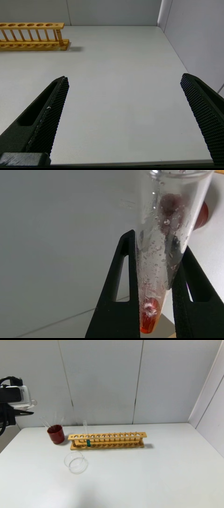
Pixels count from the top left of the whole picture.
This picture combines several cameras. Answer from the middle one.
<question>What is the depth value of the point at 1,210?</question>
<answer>0.377 m.</answer>
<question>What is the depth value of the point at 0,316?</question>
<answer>0.465 m.</answer>
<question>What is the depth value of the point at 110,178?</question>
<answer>0.459 m.</answer>
